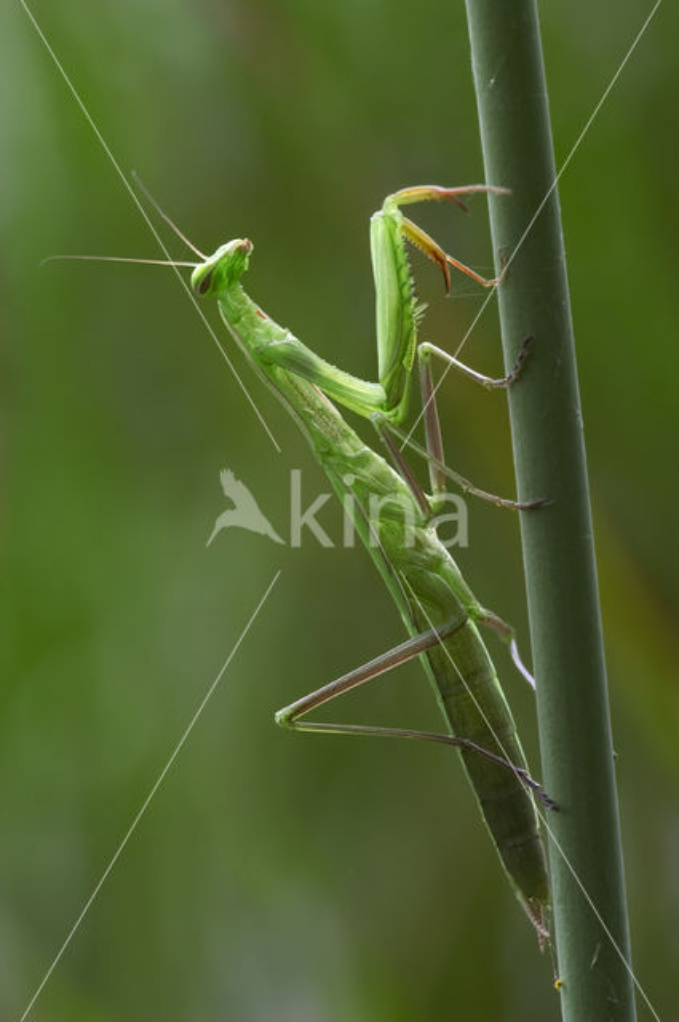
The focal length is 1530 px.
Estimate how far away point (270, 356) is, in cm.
15.1
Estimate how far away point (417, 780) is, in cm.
22.2
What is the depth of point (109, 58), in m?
0.22
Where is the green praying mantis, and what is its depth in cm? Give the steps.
Location: (405, 518)
Edge pixels: (251, 243), (539, 933)
Span in pixels = √((539 - 251)² + (933 - 243)²) = 748 px
Real span ≈ 7.2 cm
Depth = focal length · real span / span in pixels = 1530 · 7.2 / 748 = 14.7 cm
